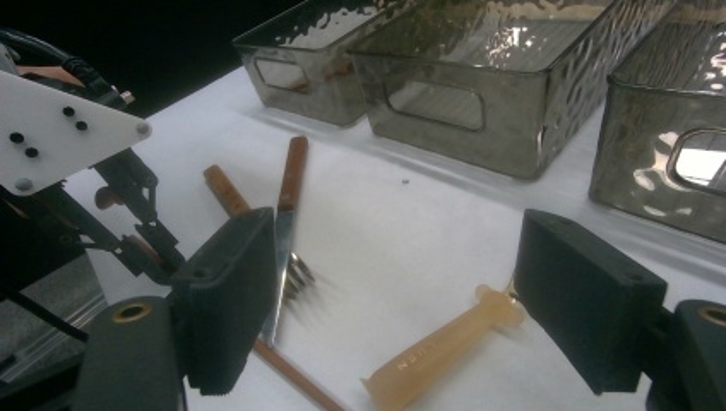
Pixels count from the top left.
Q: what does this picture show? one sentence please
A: a robot gripper is over a white surface with a wooden-handled knife and fork, a translucent tan plastic handle and some smoky see-through bins.
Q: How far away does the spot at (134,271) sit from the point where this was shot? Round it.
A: 24 cm
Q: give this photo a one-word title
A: cutlery
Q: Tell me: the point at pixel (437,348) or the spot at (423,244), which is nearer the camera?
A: the point at pixel (437,348)
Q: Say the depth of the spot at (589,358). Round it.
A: 7 cm
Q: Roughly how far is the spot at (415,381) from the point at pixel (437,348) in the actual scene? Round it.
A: 2 cm
